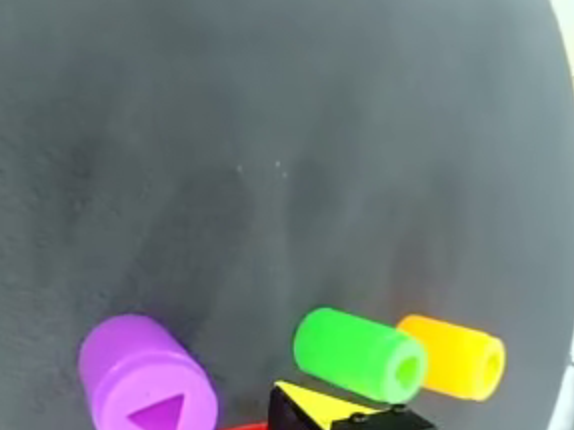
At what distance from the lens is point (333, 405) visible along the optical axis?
0.297 feet

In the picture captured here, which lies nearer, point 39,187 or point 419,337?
point 39,187

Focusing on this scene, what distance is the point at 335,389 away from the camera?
17.4 cm

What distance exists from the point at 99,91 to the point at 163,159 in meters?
0.03

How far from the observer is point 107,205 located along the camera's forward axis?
0.441 feet

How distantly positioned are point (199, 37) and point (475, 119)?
6.77 inches

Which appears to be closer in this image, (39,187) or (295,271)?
(39,187)

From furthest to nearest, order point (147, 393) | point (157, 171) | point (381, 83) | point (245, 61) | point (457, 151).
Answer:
point (457, 151) > point (381, 83) > point (245, 61) > point (157, 171) > point (147, 393)

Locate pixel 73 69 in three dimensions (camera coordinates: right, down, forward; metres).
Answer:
(-0.073, -0.055, 0.132)

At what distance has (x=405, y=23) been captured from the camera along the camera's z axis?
0.22 metres

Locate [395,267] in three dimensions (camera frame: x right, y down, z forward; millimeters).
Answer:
(52, 23, 194)

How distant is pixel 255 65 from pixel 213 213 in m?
0.07

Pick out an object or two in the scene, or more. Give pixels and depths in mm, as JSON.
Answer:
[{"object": "purple cylinder", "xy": [151, 395], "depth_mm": 87}]

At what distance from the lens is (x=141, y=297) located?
0.451 ft

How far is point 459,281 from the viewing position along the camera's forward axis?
0.22 meters

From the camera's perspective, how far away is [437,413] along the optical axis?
0.686ft

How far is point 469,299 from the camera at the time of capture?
0.729 ft

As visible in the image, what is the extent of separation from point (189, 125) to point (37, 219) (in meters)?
0.07
